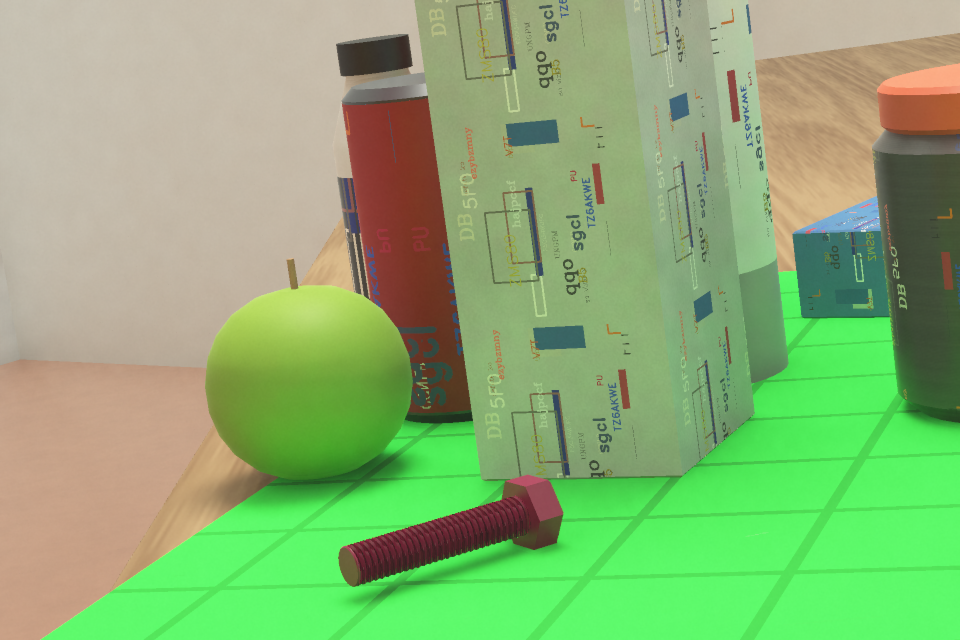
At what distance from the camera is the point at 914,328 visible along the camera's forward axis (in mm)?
717

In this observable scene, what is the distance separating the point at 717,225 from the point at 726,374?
49 millimetres

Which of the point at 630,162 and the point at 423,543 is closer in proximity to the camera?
the point at 423,543

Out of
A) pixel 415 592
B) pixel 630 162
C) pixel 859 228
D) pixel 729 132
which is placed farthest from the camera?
pixel 859 228

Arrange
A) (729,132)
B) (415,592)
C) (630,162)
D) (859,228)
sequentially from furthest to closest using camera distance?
(859,228) → (729,132) → (630,162) → (415,592)

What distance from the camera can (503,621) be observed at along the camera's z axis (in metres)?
0.582

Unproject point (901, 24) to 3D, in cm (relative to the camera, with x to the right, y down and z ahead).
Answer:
(62.1, -43.5, 334.0)

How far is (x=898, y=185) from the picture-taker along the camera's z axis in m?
0.710

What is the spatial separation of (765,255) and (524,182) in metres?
0.149

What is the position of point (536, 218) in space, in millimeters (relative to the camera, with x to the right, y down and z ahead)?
(17, -31, 698)

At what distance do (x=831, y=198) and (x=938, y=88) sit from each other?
0.541 m

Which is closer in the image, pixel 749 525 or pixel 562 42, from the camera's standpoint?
pixel 749 525

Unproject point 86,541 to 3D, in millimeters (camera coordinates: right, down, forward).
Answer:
(-574, 323, 3309)

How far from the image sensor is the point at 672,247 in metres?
0.699

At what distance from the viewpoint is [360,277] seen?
93.2 centimetres

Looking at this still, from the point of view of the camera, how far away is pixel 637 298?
2.265ft

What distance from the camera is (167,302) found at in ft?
14.978

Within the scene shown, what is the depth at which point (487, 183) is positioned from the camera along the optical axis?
702 mm

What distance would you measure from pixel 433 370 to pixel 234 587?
181 millimetres

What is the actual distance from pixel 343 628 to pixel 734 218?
0.269 m

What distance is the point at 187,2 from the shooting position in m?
4.329

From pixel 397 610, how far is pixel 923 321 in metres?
0.209

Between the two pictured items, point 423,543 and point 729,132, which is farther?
point 729,132
